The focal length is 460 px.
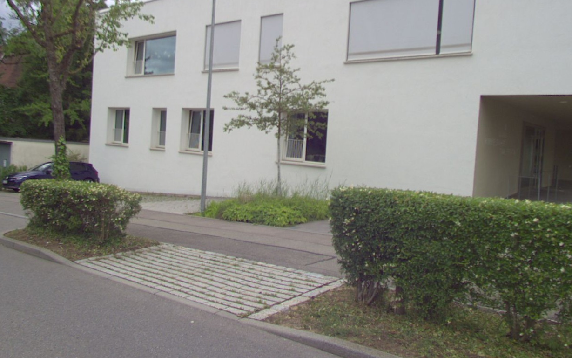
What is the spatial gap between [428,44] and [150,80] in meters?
13.2

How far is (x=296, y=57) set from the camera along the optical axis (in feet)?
52.6

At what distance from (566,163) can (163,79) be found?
23.2m

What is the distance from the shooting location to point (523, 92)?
1183cm

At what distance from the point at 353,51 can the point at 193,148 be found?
8.56 metres

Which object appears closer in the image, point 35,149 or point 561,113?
point 561,113

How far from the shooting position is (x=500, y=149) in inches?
570

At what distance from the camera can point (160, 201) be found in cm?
1679

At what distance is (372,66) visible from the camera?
14.3m

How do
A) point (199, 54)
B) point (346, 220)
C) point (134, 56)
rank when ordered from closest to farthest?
1. point (346, 220)
2. point (199, 54)
3. point (134, 56)

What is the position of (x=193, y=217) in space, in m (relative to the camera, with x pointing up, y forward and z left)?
(-0.96, 11.87, 2.37)

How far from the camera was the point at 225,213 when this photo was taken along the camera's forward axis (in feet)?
38.2

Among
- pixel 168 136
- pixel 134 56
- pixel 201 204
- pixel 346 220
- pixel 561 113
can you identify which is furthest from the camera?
pixel 134 56

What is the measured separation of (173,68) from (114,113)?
5796 mm

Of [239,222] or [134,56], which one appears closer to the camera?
[239,222]

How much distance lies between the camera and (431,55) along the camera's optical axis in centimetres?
1313

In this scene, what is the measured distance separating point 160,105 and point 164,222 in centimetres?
1104

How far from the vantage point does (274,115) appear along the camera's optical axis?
46.7ft

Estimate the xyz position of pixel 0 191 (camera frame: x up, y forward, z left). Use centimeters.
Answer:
(-57, 2102, 1337)

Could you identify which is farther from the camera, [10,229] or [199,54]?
[199,54]

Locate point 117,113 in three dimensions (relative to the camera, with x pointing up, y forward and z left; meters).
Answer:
(3.38, 24.24, 9.01)

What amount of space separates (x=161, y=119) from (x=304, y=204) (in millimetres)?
12477

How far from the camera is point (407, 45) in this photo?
13.6m
